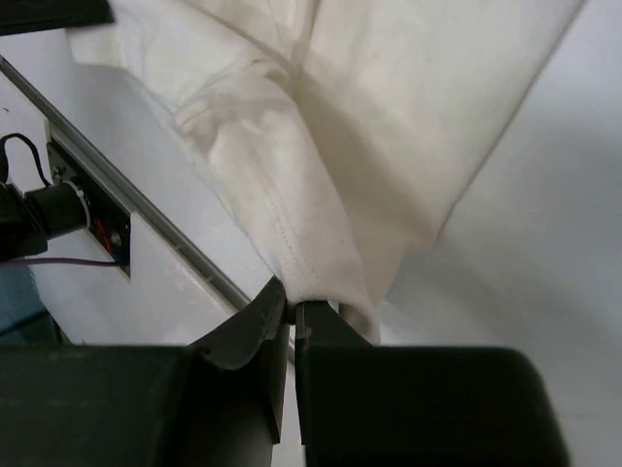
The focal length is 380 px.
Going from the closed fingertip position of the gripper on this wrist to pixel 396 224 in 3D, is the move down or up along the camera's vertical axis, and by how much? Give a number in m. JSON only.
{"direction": "up", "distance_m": 0.025}

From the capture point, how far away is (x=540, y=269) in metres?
0.178

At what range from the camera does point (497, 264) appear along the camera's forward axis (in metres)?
0.191

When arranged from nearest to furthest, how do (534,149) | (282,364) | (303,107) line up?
(282,364)
(534,149)
(303,107)

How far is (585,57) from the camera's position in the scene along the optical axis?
0.463 feet

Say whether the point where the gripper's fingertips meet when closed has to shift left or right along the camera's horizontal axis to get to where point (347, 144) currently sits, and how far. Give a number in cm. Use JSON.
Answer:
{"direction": "right", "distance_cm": 2.7}

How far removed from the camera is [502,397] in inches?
1.28

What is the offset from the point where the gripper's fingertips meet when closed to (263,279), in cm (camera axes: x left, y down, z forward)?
(3.4, 1.8, 17.3)

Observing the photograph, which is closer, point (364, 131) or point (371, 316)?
point (371, 316)

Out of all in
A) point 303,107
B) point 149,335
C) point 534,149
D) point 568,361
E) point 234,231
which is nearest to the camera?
point 534,149

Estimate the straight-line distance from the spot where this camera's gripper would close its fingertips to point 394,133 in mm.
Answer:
101

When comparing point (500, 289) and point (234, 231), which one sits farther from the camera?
point (234, 231)

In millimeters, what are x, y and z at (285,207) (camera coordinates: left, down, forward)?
(10, -12, 142)

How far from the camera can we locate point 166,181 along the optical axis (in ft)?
1.198

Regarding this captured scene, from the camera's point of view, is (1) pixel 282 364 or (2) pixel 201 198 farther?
(2) pixel 201 198

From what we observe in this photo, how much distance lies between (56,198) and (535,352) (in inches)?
20.52

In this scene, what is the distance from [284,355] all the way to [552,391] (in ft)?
0.515

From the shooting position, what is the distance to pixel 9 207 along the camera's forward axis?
0.423m

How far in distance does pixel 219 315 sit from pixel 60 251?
1.448 ft

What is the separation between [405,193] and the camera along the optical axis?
0.206 m

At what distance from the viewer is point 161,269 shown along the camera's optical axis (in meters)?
0.433

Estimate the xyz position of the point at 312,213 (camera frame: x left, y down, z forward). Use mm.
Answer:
(0, -10, 141)

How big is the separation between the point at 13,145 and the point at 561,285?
2.594 ft

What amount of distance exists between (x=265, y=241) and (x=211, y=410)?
0.091 m

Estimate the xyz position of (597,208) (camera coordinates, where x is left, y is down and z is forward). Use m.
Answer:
(-0.119, -0.013, 0.156)

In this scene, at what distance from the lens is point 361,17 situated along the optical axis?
0.614ft
